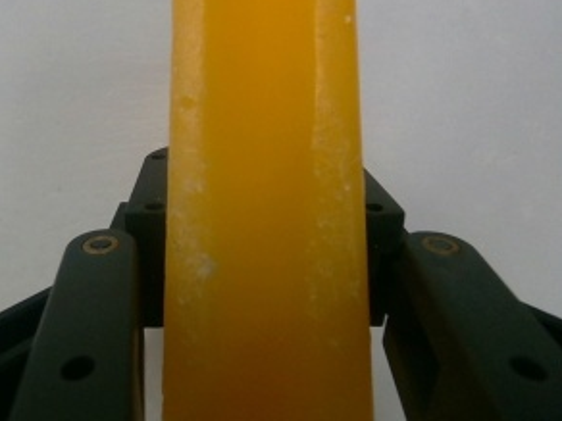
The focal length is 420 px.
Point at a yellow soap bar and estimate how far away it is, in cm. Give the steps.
Pixel: (266, 362)
Edges: (170, 190), (362, 190)
Size in the image = 362 - 170 = 192 px
Real size ≈ 3.4 cm
Depth = focal length * real size / size in the image = 420 * 3.4 / 192 = 7.4 cm
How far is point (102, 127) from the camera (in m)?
0.132
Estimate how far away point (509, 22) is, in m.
0.140
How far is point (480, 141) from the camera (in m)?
0.135
